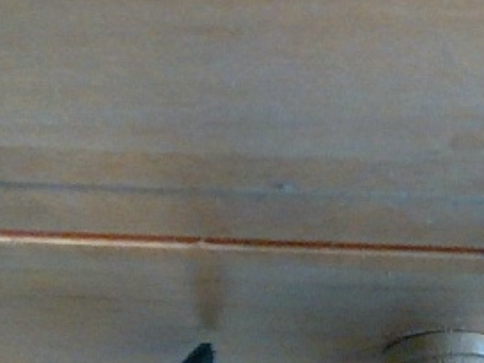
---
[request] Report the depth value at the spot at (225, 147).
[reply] 65 millimetres
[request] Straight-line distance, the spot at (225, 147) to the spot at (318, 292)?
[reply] 31 millimetres
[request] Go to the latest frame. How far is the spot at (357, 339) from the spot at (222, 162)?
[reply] 46 millimetres
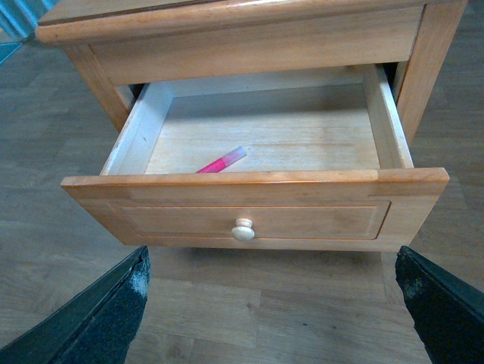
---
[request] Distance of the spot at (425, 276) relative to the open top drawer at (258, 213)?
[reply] 231 millimetres
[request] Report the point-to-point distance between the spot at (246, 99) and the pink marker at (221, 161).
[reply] 148 millimetres
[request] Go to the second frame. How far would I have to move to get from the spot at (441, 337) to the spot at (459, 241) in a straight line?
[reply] 654 millimetres
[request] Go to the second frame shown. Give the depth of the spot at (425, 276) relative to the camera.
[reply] 84 millimetres
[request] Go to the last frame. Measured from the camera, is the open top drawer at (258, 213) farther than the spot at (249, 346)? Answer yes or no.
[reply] No
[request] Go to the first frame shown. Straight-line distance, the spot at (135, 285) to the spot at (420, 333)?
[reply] 40 millimetres
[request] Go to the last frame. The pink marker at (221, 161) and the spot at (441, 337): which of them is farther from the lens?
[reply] The pink marker at (221, 161)
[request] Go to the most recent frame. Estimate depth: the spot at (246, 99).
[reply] 512 millimetres
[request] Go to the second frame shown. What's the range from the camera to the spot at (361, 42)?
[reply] 322 millimetres
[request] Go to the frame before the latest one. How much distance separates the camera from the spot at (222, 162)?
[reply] 66 millimetres
